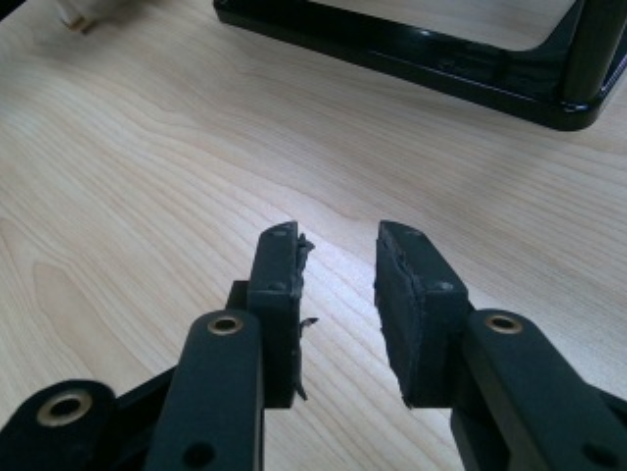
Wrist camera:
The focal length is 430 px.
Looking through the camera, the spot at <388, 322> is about 9.4 cm away.
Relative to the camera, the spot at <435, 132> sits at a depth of 22.0 cm.
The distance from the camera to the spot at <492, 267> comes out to 17.9 cm.
